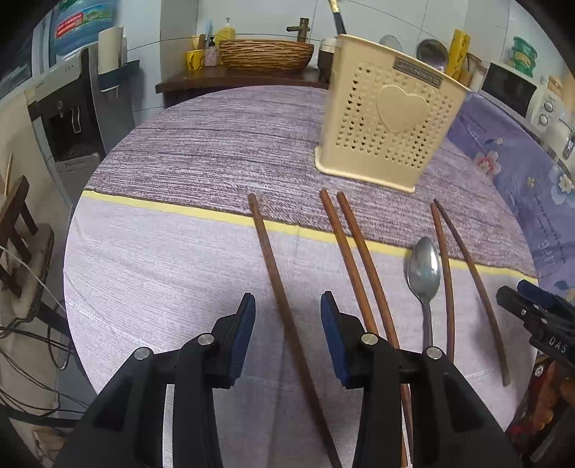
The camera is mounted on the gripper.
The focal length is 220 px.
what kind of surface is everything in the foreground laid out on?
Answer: a round light table top
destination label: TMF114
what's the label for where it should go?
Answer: TMF114
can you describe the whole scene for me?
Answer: a round table with a yellow stripe across it holds several thin brown sticks, a metal spoon and a cream holder with utensils in it. black gripper fingers reach in from the bottom and another dark gripper is at the right edge. behind the table there's a counter with a woven basket and bottles, plus a white microwave on the right and a dark machine on the left.
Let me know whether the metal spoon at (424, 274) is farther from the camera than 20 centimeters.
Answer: no
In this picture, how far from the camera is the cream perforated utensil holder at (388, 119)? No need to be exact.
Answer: 18 centimeters
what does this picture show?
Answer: a gripper's black fingers over a round table with brown chopsticks, a metal spoon and a cream perforated basket on it.
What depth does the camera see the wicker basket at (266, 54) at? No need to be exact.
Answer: 55 centimeters
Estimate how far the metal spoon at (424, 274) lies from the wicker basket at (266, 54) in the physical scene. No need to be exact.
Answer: 79 centimeters
